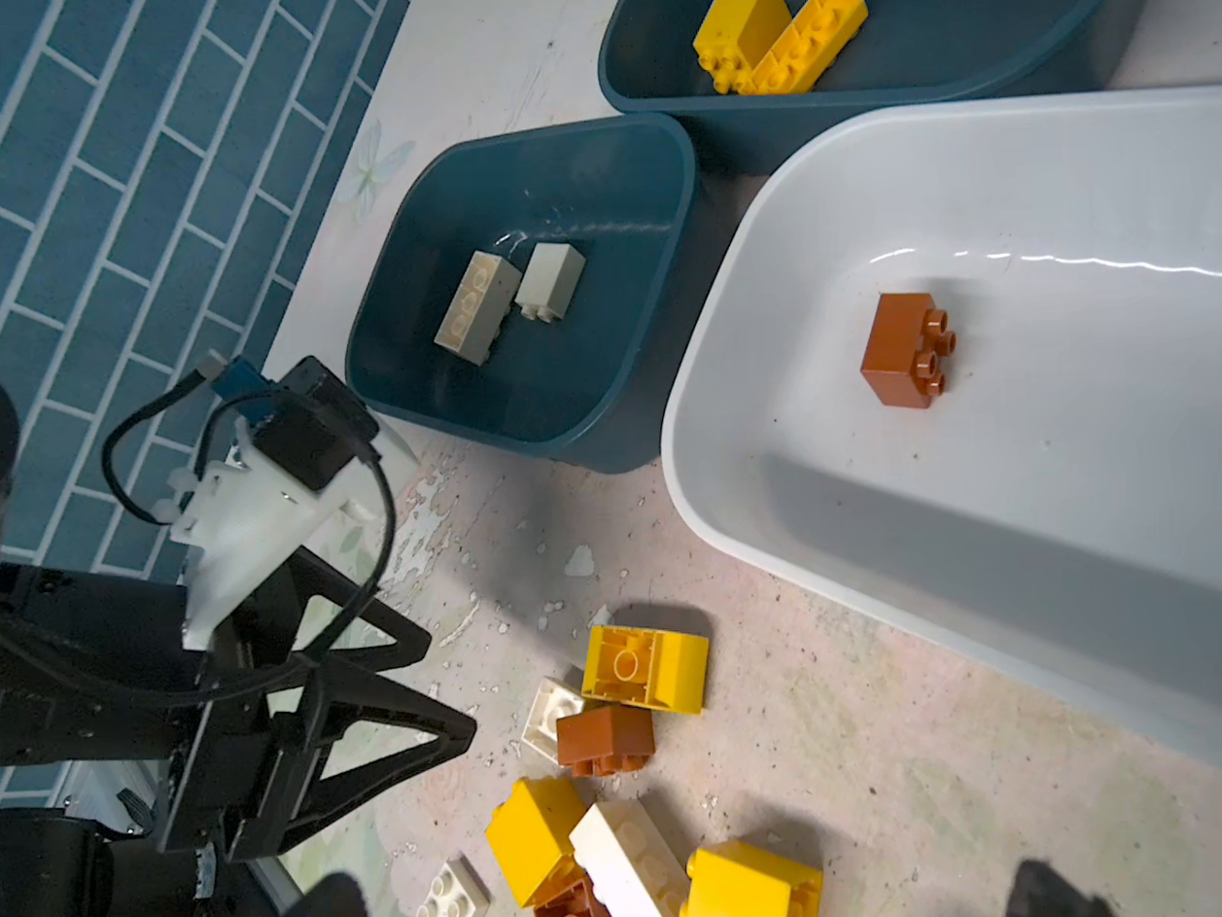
1. If a robot misplaced the brown block at (907, 346) onto the yellow brick at (648, 666)'s location, which direction in the image fixes it, right or left?
right
2. Making a two-panel strip of the yellow brick at (648, 666) and the brown block at (907, 346) arranged as they are in the photo, which panel goes on the right, the yellow brick at (648, 666) or the brown block at (907, 346)?
the brown block
